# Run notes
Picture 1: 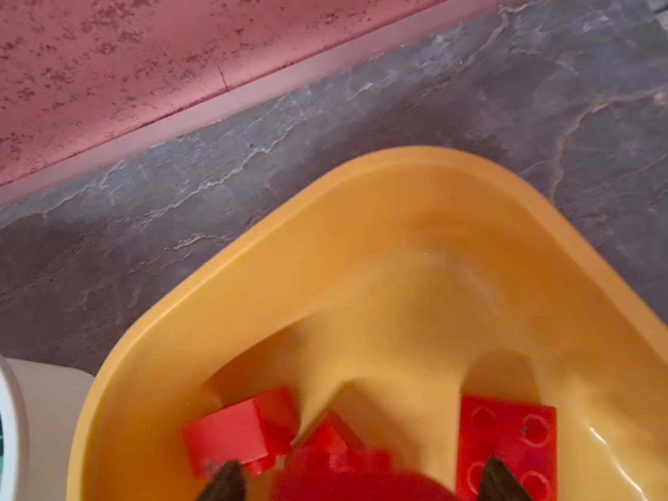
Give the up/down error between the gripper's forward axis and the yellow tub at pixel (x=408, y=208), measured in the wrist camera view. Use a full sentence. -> In the wrist camera image, the vertical offset of the yellow tub at pixel (x=408, y=208) from the gripper's pointing line is 1.5 inches up.
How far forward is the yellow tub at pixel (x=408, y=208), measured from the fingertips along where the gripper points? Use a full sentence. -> The gripper's remaining advance to be level with the yellow tub at pixel (x=408, y=208) is 2.9 inches.
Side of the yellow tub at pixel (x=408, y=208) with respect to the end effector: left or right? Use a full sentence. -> From the hand's current position, the yellow tub at pixel (x=408, y=208) is to the right.
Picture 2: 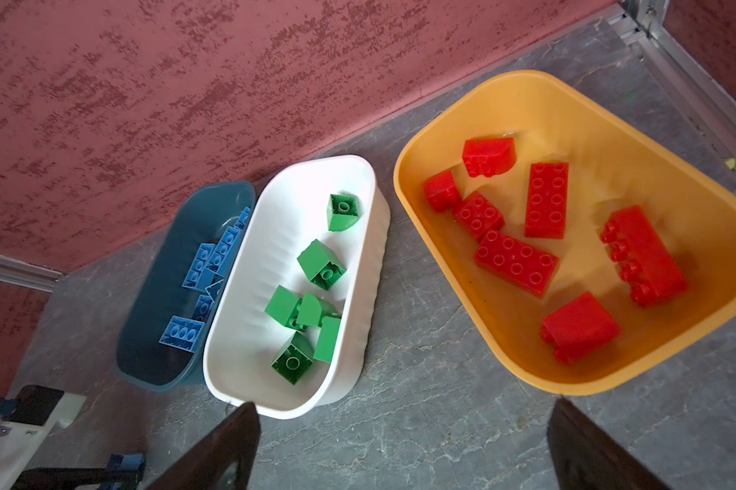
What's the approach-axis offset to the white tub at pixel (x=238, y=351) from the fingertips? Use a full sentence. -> In the pointing direction, the distance still to close between the jaws and the white tub at pixel (x=238, y=351) is 7.1 inches.
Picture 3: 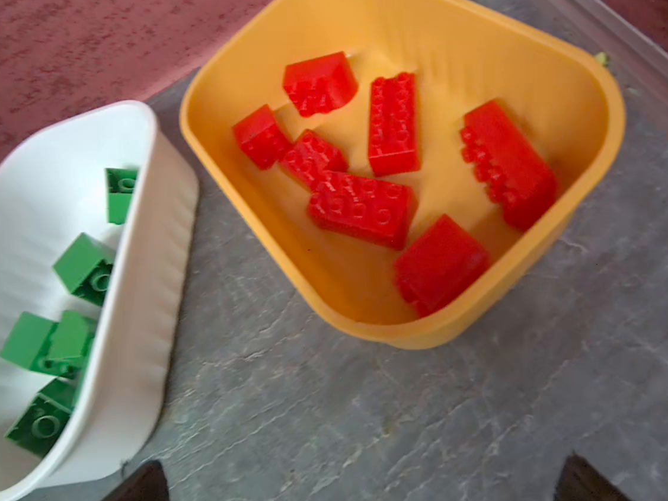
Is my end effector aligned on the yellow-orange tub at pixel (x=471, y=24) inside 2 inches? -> no
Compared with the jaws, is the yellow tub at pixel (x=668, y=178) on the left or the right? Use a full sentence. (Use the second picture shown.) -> To grasp the yellow tub at pixel (x=668, y=178), the jaws have to slide right.
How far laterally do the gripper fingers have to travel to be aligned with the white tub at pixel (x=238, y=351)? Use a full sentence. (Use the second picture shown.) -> For the fingers to line up with the white tub at pixel (x=238, y=351), the hand should shift 6.7 inches to the left.
